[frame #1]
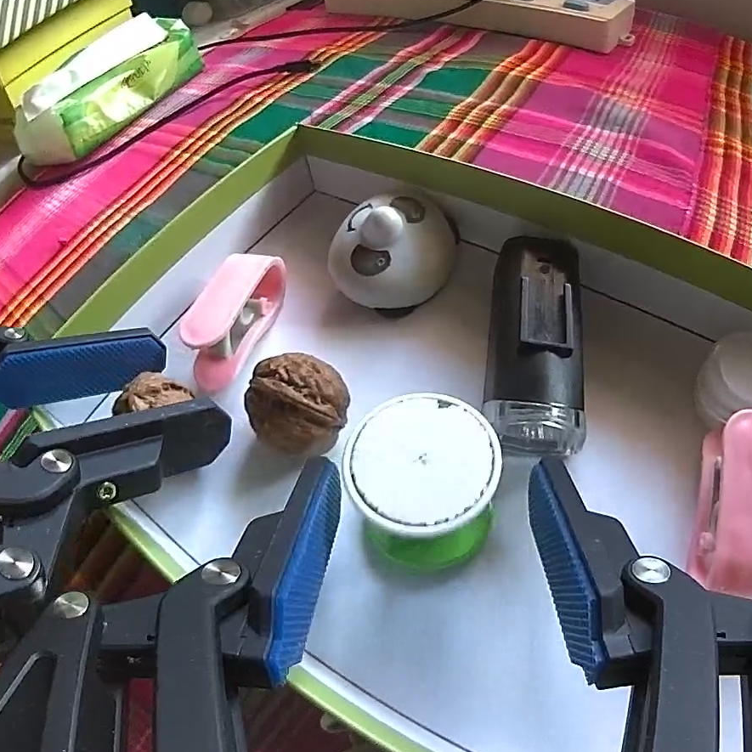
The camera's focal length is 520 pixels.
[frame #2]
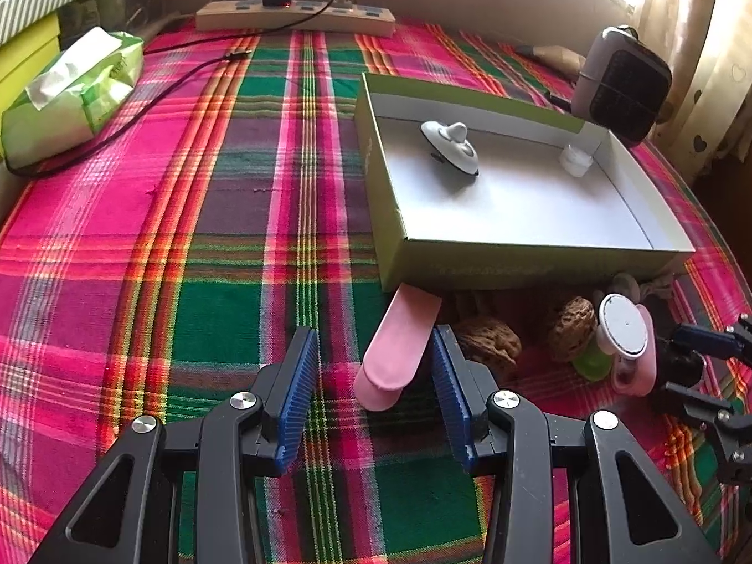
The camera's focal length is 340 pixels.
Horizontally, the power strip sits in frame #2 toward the left.
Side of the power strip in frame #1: right.
